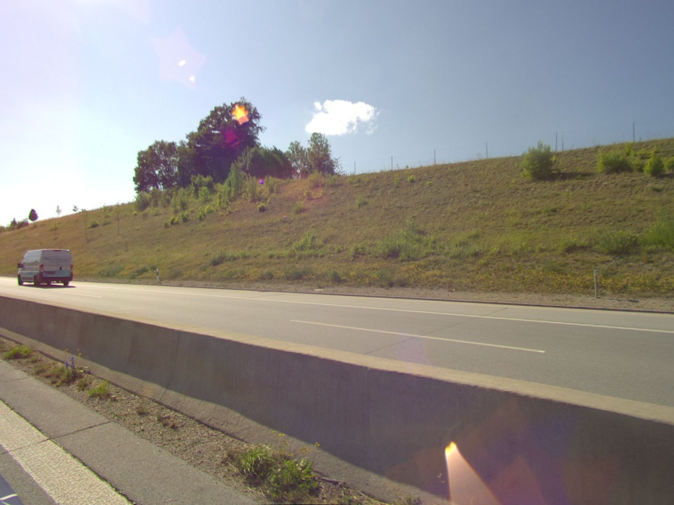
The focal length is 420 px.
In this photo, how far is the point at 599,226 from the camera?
65.0 ft

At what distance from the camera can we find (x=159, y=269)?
118ft

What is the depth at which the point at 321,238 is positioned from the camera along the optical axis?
2985cm

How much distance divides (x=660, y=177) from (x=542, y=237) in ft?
27.2

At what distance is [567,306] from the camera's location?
14099 millimetres

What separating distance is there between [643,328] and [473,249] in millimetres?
11468

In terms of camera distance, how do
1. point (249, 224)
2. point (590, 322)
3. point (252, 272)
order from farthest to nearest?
point (249, 224) > point (252, 272) > point (590, 322)

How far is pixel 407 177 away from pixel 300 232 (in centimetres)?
1249

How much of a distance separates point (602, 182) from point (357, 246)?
14.0 meters

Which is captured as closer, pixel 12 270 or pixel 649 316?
pixel 649 316

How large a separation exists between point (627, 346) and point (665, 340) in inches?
47.5

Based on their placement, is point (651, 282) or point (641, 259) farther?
point (641, 259)

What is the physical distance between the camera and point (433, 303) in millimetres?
14906

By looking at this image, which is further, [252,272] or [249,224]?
[249,224]

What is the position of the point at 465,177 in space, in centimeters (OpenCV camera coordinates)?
(1023, -587, 3451)

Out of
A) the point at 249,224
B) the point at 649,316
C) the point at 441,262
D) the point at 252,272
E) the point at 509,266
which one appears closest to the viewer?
the point at 649,316

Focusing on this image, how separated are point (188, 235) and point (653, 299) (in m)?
42.5

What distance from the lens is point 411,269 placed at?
70.2 ft

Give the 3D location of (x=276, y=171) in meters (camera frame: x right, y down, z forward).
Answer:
(-10.95, -14.14, 74.87)

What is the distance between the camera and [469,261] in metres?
20.3

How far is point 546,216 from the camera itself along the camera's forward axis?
22.5 meters

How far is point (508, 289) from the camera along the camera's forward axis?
56.1 feet

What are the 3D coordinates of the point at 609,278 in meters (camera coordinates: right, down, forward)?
(9.80, 0.92, 15.91)
